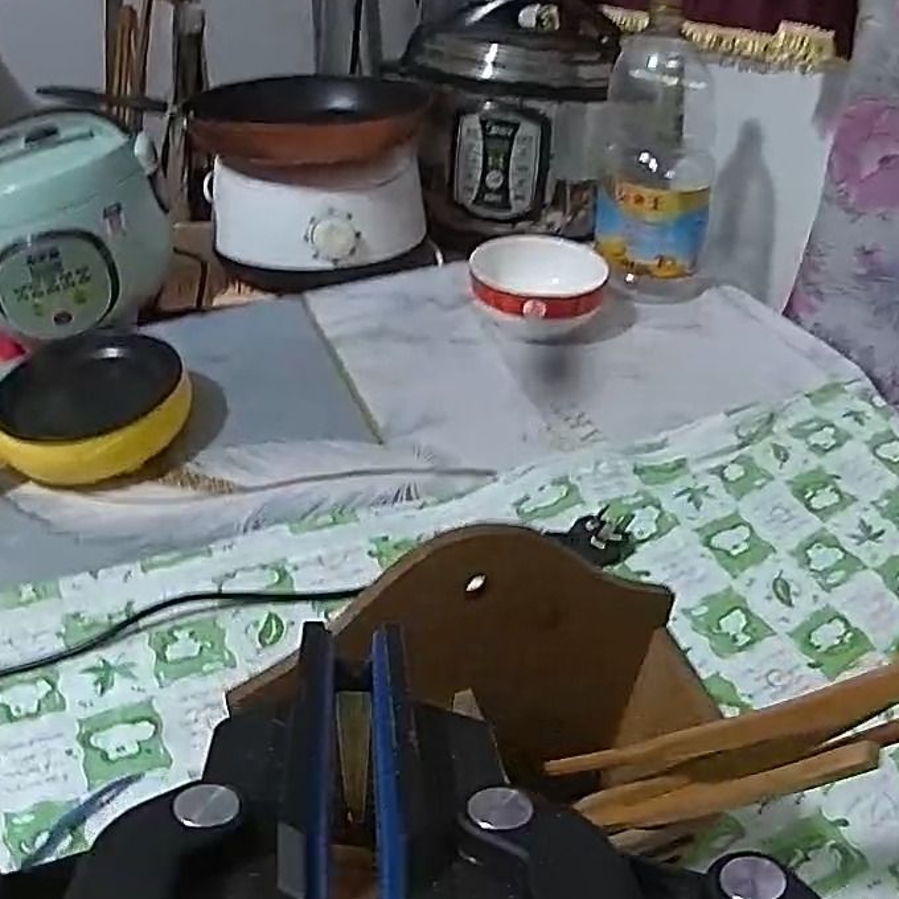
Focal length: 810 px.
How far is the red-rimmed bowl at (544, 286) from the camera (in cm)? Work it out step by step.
Physical size ≈ 11.3 cm
Edges: (471, 288), (607, 288)
Size in pixels = 607 − 471 = 136 px
Distance from the camera = focal length × physical size / size in pixels = 810 × 11.3 / 136 = 67.3 cm
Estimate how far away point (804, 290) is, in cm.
69.2
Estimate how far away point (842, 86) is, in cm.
61.2
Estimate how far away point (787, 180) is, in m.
0.725
